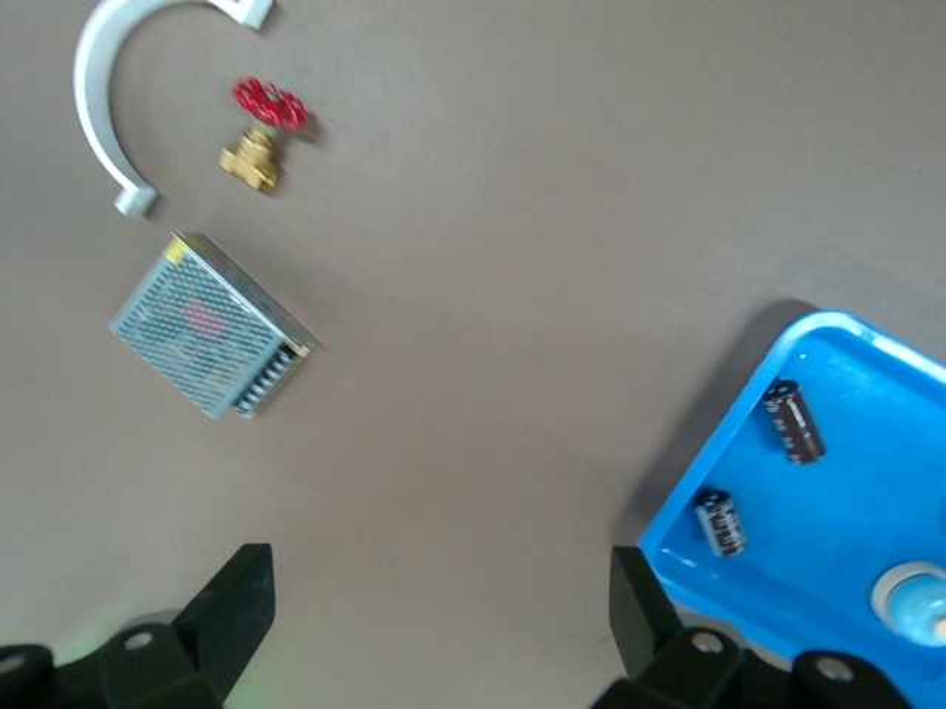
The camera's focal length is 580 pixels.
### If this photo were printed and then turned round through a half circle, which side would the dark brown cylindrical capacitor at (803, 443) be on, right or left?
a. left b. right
a

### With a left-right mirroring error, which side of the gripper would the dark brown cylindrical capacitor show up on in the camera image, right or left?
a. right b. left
b

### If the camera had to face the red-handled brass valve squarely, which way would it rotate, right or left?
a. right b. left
b

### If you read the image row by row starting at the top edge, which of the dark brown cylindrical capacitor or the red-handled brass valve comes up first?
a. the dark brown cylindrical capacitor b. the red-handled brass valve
b

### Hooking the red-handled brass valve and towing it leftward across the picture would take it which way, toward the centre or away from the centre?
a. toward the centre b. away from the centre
b

